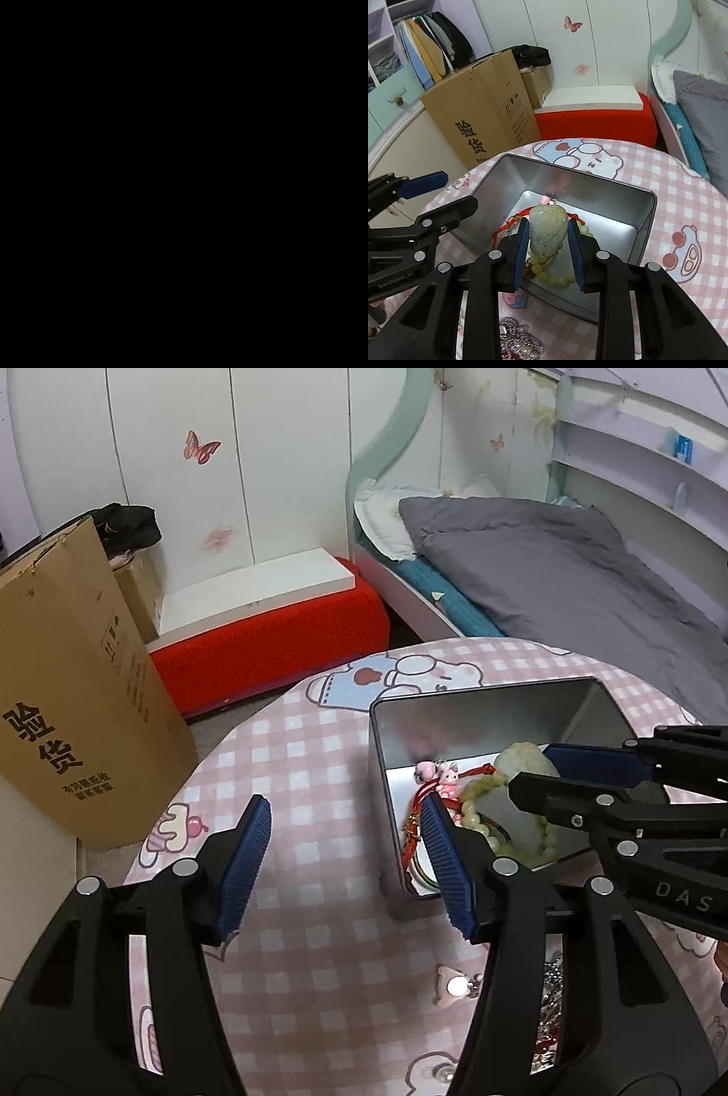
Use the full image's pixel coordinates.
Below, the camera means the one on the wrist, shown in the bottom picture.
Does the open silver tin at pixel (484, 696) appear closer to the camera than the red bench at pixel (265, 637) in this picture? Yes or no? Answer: Yes.
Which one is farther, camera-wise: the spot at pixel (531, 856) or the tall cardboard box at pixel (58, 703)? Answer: Farther: the tall cardboard box at pixel (58, 703)
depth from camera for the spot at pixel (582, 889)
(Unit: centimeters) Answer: 6.6 cm or so.
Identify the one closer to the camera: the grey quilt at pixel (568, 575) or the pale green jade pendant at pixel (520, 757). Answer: That's the pale green jade pendant.
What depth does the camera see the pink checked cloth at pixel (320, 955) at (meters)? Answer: 0.147 m or so.
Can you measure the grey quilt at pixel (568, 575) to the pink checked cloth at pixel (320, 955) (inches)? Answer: Somewhere around 42.1 in.
